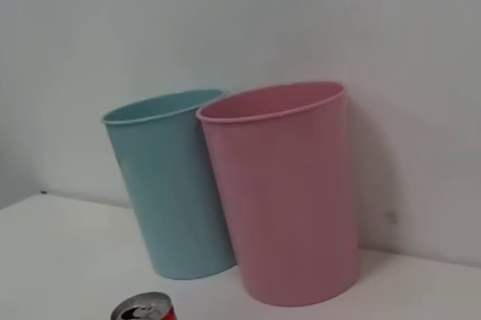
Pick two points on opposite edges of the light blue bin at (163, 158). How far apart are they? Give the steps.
Actual size ≈ 26.2 cm
Opposite edges: (160, 97), (188, 278)
Size in pixels = sqrt((188 - 160)^2 + (278 - 97)^2) = 183 px
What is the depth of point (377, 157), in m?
0.567
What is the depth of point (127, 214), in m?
0.901
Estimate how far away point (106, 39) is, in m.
0.759
